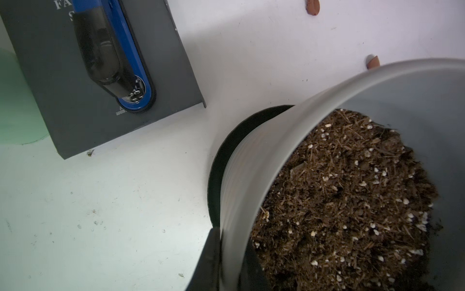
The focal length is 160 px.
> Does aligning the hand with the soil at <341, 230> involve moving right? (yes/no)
yes
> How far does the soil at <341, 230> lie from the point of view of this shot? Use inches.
6.1 inches
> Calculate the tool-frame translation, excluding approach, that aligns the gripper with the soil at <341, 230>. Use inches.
right: 4.2 inches, down: 2.0 inches
